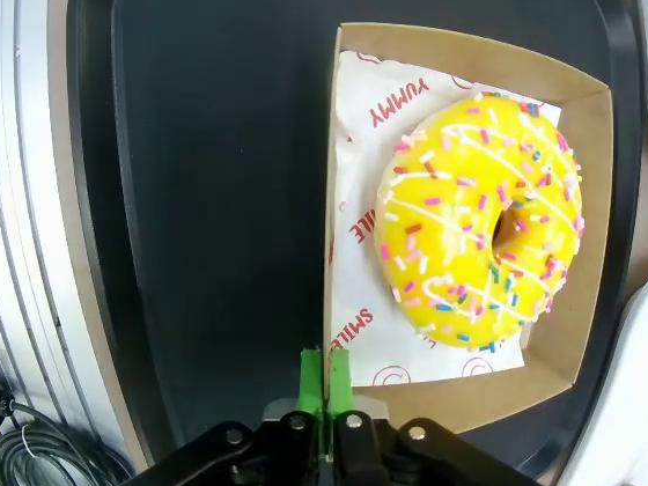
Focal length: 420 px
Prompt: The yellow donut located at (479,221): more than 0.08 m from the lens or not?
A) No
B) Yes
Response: B) Yes

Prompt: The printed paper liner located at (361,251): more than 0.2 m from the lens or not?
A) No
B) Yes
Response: A) No

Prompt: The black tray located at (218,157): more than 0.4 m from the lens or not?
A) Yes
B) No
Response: B) No

